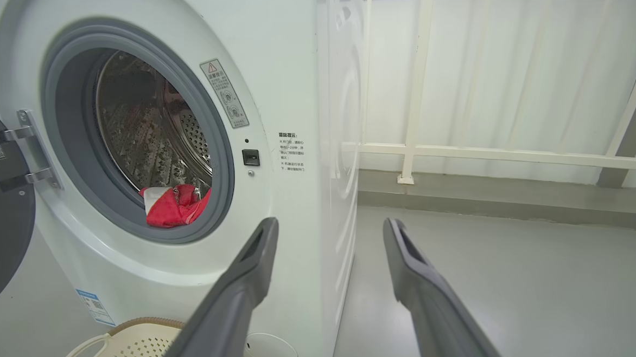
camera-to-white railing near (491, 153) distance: 116.6 centimetres
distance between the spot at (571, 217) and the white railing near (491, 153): 40.5 centimetres
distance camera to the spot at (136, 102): 70.0 centimetres
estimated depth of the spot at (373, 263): 85.0 centimetres
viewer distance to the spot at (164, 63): 33.9 centimetres
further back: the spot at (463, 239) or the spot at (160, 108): the spot at (463, 239)
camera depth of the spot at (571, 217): 102.2 centimetres
